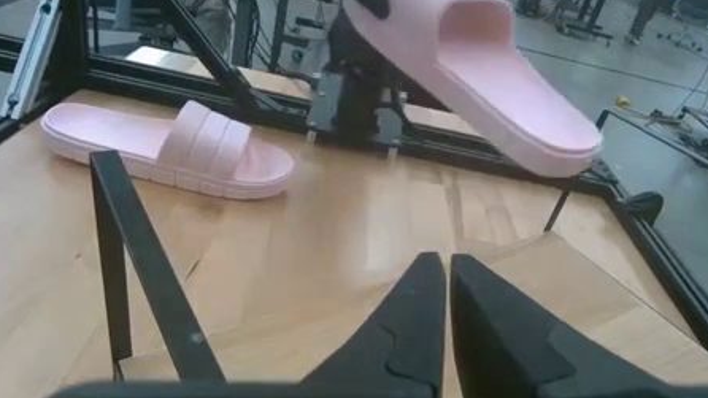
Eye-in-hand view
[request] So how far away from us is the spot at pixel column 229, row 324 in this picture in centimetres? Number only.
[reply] 38.2
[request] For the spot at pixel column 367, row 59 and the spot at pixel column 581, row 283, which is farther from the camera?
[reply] spot at pixel column 367, row 59
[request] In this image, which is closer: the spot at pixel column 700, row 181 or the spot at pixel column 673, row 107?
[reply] spot at pixel column 700, row 181
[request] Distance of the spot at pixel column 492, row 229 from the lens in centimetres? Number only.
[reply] 55.9
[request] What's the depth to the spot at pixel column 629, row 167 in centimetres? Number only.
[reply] 303.1
